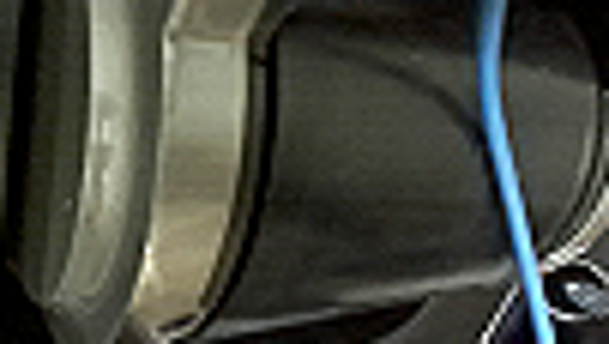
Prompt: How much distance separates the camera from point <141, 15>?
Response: 9.1 centimeters

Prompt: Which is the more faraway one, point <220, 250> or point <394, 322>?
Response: point <394, 322>

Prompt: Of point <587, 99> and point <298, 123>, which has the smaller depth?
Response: point <298, 123>

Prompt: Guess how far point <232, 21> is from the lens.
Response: 9.0 centimeters

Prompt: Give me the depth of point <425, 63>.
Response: 12.4 centimeters

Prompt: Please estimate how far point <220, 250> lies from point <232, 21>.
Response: 4.3 centimeters

